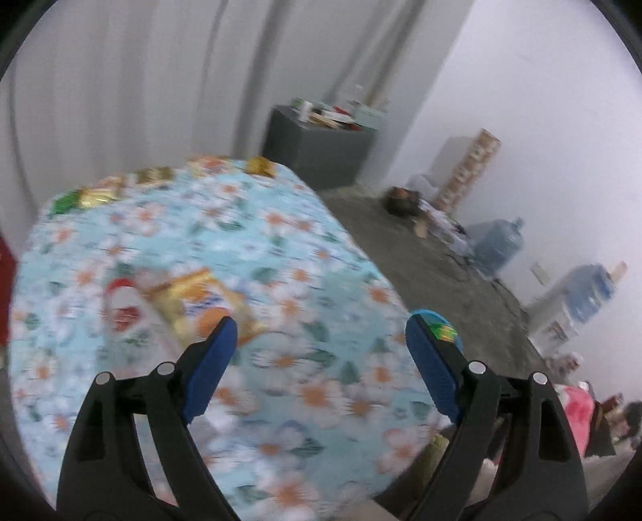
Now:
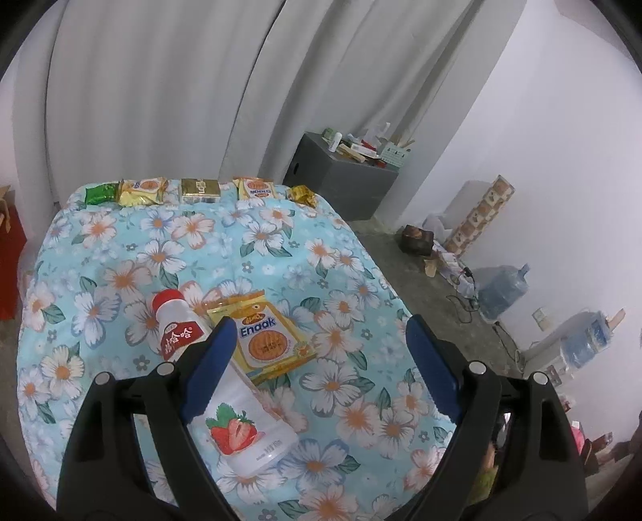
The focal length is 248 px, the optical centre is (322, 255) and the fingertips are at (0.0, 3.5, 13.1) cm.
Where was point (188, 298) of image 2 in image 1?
[141, 285]
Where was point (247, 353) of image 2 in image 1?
[192, 332]
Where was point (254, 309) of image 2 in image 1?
[201, 287]
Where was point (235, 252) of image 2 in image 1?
[185, 233]
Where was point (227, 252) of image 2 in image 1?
[178, 234]
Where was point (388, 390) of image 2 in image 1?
[352, 363]
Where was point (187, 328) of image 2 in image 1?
[128, 313]
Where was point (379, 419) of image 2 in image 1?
[343, 396]
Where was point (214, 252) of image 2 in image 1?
[165, 236]
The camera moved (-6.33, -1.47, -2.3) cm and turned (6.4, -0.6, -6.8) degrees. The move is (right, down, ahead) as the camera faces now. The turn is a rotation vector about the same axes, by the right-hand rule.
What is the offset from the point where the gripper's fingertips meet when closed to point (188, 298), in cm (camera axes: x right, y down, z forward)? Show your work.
In image 1: (141, 285)
Lens distortion: too large to triangulate
Depth by eye ≈ 26.0 cm
Right of the camera ≈ -15.9 cm
Down from the camera ≈ 5.2 cm
From the fingertips = (right, down, depth) - fingertips = (-15.9, 5.2, 26.0) - (0.0, 3.5, 13.1) = (-15.9, 1.7, 12.9) cm
If I closed now, would that point be between the fingertips? no
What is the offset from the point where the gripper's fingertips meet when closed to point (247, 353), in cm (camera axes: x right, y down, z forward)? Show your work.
In image 1: (192, 332)
Lens distortion: too large to triangulate
Depth by eye ≈ 23.7 cm
Right of the camera ≈ -7.9 cm
Down from the camera ≈ 10.4 cm
From the fingertips = (right, down, depth) - fingertips = (-7.9, 10.4, 23.7) - (0.0, 3.5, 13.1) = (-7.9, 6.9, 10.6) cm
If I closed now, would that point be between the fingertips? no
